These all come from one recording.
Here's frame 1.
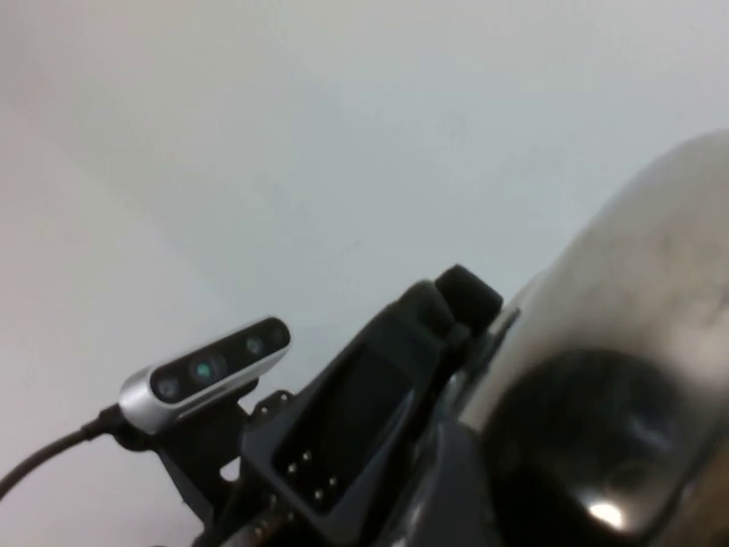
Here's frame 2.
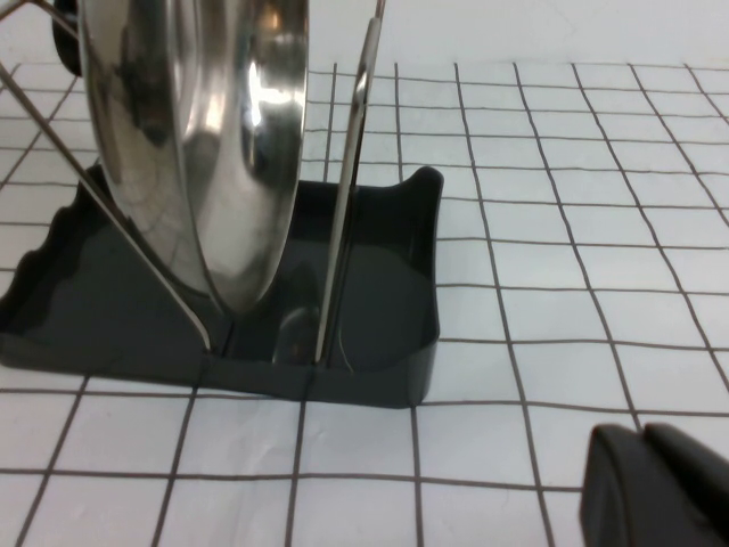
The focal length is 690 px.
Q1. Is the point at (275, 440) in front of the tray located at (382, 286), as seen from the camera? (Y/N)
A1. Y

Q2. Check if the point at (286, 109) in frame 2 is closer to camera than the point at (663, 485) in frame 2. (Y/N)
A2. N

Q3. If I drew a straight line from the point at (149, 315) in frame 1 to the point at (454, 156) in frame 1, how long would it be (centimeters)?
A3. 50.0 centimeters

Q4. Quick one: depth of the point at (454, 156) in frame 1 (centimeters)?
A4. 65.1 centimeters

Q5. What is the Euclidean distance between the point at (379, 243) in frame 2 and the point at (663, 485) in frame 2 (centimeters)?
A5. 32.5 centimeters

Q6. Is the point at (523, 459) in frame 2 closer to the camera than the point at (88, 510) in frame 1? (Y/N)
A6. Y

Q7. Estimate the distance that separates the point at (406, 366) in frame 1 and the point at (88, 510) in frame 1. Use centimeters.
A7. 80.2 centimeters

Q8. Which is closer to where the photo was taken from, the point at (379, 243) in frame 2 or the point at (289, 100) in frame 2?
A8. the point at (289, 100) in frame 2

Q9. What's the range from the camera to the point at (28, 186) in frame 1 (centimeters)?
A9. 91.4 centimeters

